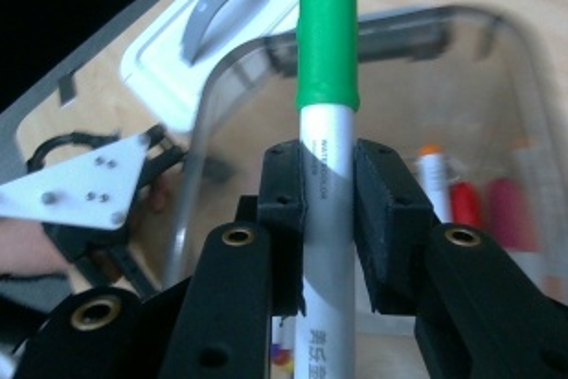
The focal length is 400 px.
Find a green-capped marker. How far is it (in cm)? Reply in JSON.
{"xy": [328, 28], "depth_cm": 10.3}
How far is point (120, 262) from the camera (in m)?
0.268
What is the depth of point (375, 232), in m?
0.082
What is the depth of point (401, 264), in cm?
7.7
